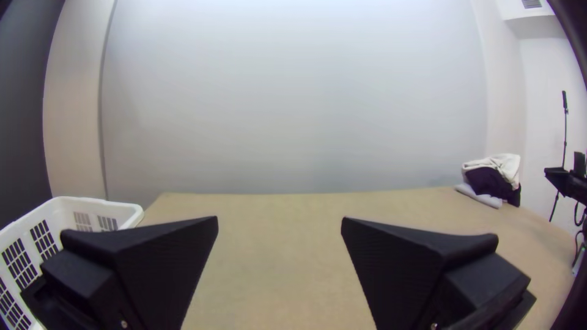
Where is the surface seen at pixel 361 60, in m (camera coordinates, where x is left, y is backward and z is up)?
(-0.284, -0.618, 0.376)

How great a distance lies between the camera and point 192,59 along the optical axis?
0.577 m

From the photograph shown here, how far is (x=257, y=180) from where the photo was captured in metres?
0.687

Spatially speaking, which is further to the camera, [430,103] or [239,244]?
[430,103]

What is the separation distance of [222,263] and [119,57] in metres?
0.802

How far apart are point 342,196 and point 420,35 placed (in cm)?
76.1

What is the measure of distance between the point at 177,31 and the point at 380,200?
0.828 metres

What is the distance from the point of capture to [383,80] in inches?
25.24

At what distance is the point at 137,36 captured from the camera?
20.73 inches

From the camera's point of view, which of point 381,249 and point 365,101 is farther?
point 365,101

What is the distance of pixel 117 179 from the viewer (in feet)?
2.115

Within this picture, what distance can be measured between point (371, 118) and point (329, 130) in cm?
16.5

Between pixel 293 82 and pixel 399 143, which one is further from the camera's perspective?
pixel 399 143

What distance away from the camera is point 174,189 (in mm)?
671

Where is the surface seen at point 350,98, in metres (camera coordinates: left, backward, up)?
(-0.238, -0.649, 0.235)

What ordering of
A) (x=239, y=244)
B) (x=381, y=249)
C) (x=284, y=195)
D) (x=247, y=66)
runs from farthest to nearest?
(x=247, y=66), (x=284, y=195), (x=239, y=244), (x=381, y=249)

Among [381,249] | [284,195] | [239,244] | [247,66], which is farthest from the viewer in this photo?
[247,66]

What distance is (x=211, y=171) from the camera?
26.30 inches

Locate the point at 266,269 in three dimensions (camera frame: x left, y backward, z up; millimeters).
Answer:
(17, -264, -136)

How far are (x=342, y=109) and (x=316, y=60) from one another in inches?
7.30

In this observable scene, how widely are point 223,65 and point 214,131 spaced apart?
213 millimetres

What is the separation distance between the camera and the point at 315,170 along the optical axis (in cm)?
69.7

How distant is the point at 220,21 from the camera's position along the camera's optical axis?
1.809 ft
